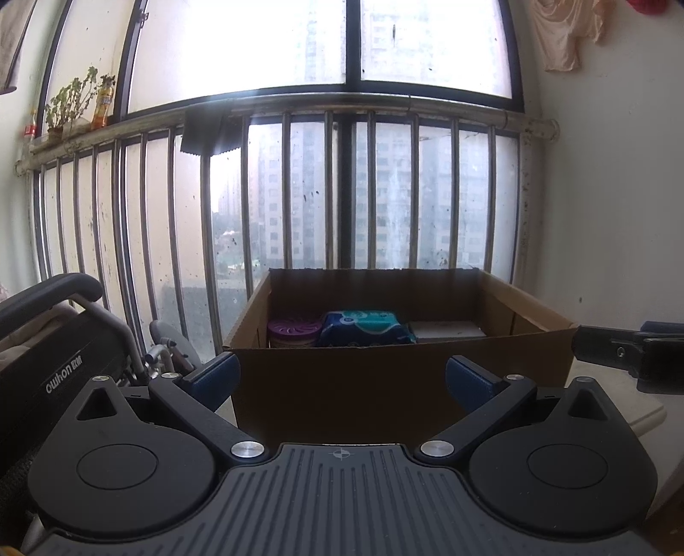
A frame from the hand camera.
Is there a white flat box in this image? True or false?
true
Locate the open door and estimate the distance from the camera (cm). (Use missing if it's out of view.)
missing
Can the camera see the open cardboard box right now? True or false?
true
Locate the blue-green wipes pack with one point. (Use missing if it's out of view.)
[367, 327]
Point to the purple round container. (Use missing if it's out of view.)
[294, 334]
Work out how far point [602, 304] is from the camera's viewpoint.
72.6 centimetres
Give me the depth of point [572, 136].
77.3 centimetres
